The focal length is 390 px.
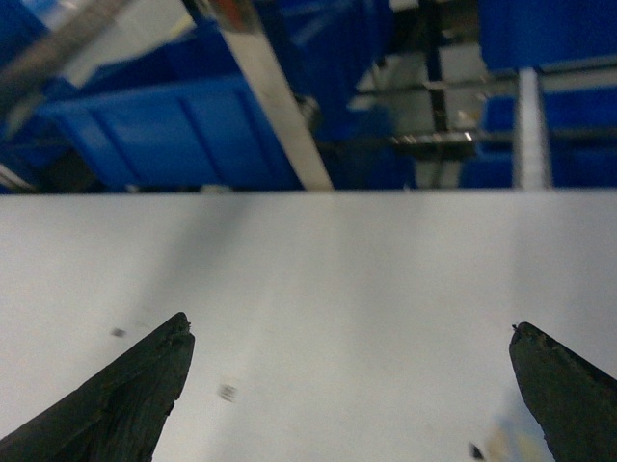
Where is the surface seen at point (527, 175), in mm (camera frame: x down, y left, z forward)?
(-75, -256, 455)

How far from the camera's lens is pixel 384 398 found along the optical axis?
294 millimetres

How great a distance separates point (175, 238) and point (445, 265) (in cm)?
33.8

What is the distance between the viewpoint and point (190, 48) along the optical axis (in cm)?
84.6

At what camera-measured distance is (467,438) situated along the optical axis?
0.259 meters

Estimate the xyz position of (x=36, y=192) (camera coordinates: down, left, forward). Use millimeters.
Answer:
(-92, 553, 760)

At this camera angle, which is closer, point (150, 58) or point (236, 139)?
point (236, 139)

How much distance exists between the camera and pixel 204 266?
1.487 feet

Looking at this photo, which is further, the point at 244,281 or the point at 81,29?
the point at 81,29

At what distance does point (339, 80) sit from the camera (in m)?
0.691

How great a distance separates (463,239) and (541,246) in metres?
0.064

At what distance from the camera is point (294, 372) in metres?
0.333

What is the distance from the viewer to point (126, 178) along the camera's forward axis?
69.9cm

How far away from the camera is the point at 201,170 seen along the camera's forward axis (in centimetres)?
60.7

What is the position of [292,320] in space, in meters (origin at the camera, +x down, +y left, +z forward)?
(0.078, 0.020, 0.367)

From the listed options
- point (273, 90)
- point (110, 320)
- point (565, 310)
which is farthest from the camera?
point (110, 320)

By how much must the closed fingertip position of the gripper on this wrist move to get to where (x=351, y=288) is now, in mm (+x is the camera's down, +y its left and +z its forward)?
(25, -27, 264)

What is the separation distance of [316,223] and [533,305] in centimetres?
22.6

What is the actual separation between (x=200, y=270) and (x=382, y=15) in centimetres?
75.2

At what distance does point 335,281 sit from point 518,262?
163 mm

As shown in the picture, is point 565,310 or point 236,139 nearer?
point 565,310

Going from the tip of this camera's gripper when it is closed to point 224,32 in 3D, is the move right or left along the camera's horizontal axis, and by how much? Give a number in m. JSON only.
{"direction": "left", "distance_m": 0.084}

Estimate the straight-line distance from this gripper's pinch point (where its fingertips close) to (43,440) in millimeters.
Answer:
66

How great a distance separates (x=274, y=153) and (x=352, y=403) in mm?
348

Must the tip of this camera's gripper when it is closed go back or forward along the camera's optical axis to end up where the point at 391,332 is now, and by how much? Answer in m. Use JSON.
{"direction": "forward", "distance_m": 0.224}

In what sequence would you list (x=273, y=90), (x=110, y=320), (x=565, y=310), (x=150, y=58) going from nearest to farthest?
(x=565, y=310), (x=273, y=90), (x=110, y=320), (x=150, y=58)

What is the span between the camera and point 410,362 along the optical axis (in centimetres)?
30.4
